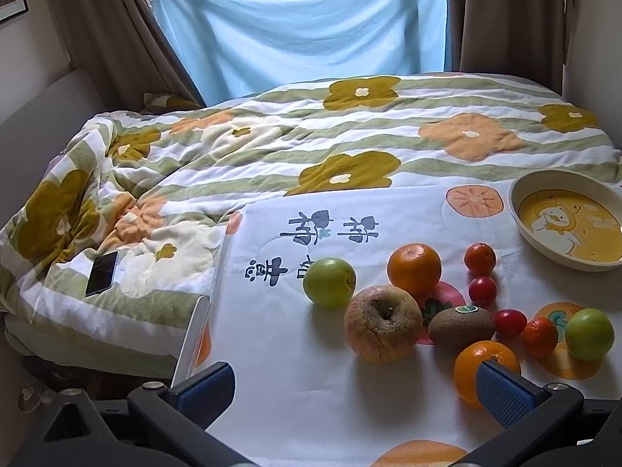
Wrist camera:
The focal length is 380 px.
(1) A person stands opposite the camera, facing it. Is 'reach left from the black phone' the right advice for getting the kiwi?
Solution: Yes.
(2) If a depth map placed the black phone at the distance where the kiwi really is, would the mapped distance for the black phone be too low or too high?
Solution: Too low.
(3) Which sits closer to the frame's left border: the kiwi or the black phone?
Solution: The black phone.
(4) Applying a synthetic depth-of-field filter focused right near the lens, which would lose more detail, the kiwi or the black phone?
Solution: The black phone.
